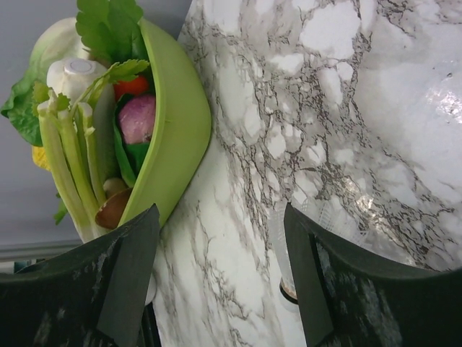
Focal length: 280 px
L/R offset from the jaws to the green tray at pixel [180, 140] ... 48 mm to the left
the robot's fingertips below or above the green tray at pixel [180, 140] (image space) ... below
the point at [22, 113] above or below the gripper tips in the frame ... above
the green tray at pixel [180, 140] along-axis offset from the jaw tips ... 141 mm
